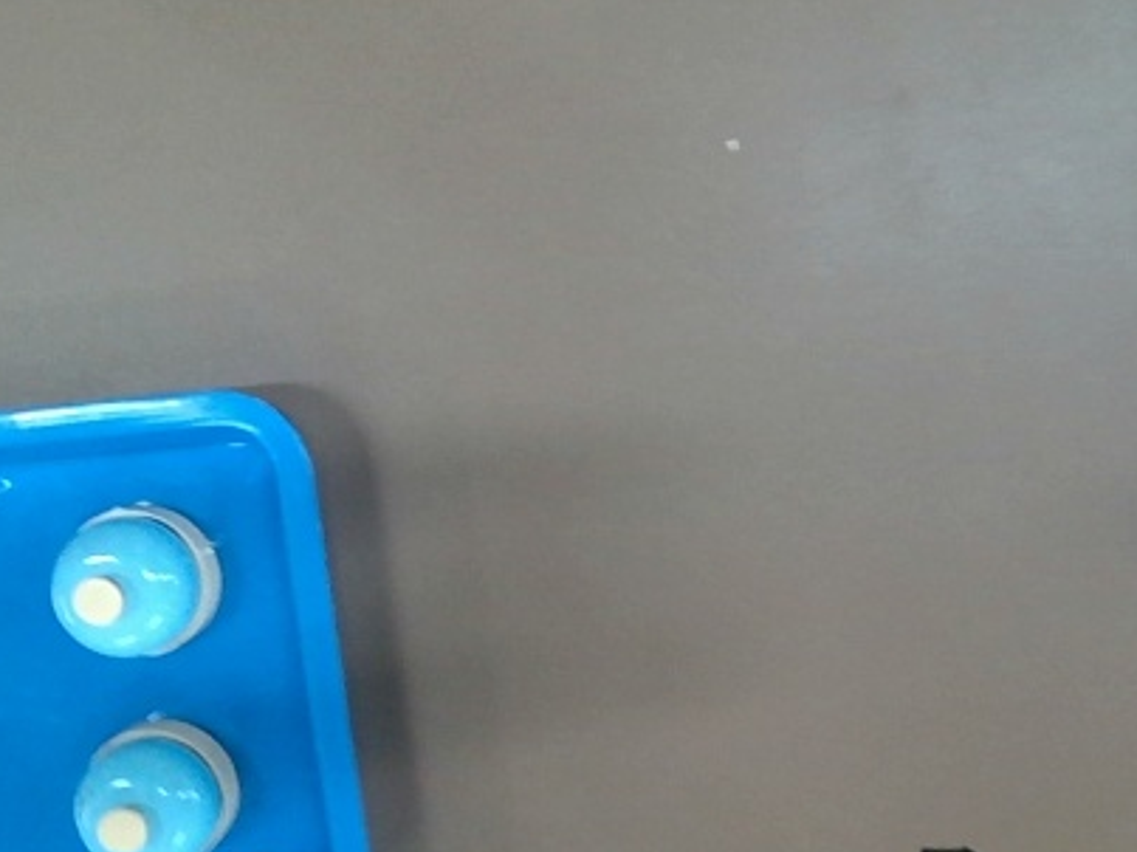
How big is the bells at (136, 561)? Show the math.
True size: about 6.2 cm
Edges: (136, 506), (136, 655)
Apparent size = 655 - 506 = 149 px
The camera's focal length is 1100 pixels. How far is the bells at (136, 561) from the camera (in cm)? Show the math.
Depth = focal length * true size / apparent size = 1100 * 6.2 / 149 = 45.8 cm
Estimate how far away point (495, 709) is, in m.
0.481
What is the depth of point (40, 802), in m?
0.489
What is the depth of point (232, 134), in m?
0.449
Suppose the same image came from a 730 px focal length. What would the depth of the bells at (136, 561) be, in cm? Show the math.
Depth = focal length * true size / apparent size = 730 * 6.2 / 149 = 30.4 cm
